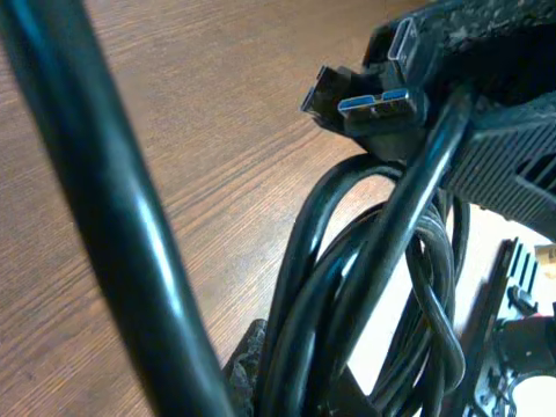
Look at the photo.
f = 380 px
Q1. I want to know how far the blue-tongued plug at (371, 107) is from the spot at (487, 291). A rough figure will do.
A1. approximately 526mm

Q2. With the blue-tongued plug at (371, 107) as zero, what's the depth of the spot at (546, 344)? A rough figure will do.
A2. approximately 301mm

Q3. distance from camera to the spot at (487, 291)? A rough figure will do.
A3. approximately 512mm

